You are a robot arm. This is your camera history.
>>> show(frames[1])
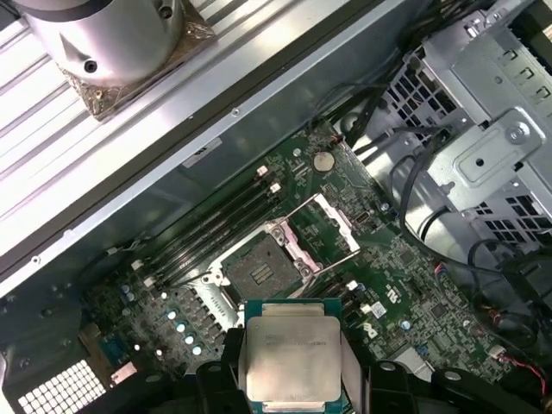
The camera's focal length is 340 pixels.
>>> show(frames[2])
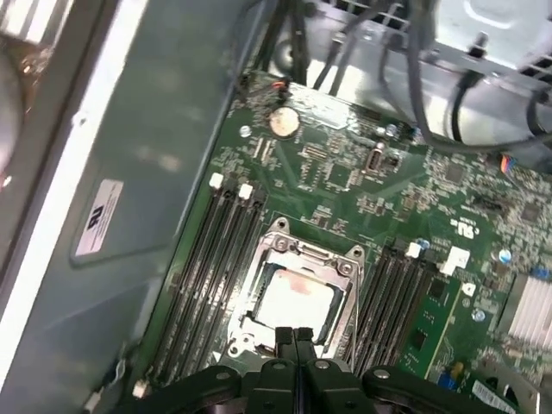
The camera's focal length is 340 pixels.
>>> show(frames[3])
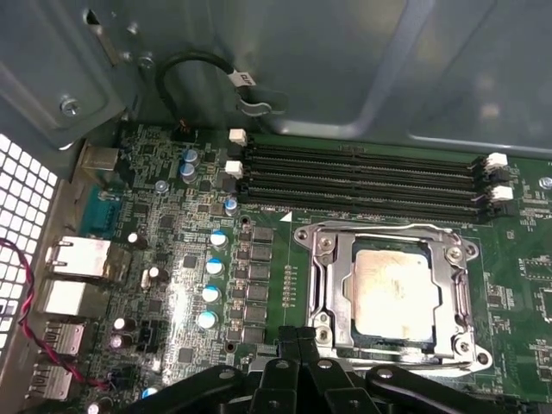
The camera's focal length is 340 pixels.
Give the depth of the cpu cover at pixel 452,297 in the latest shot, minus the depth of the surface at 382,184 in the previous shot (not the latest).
-2.4 inches
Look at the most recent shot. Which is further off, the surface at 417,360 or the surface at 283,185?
the surface at 283,185
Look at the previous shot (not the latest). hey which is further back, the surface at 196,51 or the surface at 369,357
the surface at 369,357
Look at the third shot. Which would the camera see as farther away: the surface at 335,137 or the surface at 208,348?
the surface at 335,137
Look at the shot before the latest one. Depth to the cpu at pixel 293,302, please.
roughly 9.0 inches
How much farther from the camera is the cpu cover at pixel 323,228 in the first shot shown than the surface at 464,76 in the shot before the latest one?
3.5 inches
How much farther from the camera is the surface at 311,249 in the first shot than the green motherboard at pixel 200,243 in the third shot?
5.8 inches
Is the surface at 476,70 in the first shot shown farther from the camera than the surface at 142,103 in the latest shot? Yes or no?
yes
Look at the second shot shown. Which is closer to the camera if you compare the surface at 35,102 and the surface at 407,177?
the surface at 35,102
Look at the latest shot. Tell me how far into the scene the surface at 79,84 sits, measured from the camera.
roughly 5.2 inches
